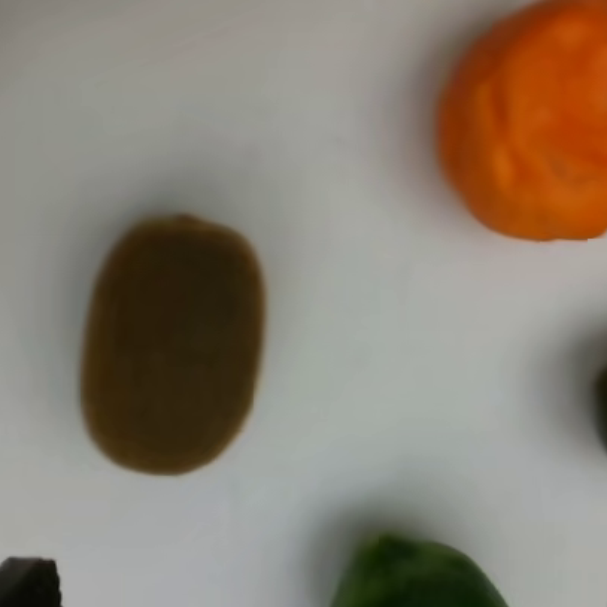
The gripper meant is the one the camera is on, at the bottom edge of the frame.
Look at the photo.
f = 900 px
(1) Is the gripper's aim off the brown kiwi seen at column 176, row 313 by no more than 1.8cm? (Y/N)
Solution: N.
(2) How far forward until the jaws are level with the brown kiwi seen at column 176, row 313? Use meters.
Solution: 0.115m.
